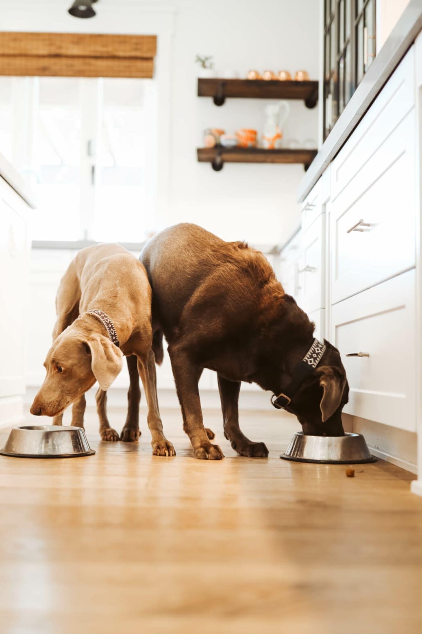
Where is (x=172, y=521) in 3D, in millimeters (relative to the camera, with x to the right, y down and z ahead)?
(-74, 394, 1336)

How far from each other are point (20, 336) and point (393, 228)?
97.9 inches

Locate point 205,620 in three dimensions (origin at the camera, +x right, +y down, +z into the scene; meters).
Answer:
(-0.01, 0.35, 0.80)

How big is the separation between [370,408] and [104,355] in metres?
0.90

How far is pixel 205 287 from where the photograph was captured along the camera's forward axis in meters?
2.51

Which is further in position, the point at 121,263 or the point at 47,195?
the point at 47,195

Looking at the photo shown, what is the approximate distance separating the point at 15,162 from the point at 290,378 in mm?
4538

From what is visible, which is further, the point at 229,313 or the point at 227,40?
the point at 227,40

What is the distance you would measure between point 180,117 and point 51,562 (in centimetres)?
554

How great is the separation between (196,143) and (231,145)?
0.39 metres

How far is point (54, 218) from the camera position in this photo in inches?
244

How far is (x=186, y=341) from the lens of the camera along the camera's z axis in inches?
99.0

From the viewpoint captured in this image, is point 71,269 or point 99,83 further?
point 99,83

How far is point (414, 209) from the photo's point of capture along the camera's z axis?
1.80 m

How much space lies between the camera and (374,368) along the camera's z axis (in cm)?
228

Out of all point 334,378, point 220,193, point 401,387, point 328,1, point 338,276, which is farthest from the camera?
point 220,193

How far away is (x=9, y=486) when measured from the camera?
1696 millimetres

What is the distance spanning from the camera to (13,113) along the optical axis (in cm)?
618

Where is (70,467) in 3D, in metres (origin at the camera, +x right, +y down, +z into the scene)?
(-0.42, 0.45, 2.04)

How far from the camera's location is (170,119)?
20.1ft

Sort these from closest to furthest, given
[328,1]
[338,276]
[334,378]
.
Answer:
1. [334,378]
2. [338,276]
3. [328,1]

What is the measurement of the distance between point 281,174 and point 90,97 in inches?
73.8

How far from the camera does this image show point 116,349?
2312 millimetres
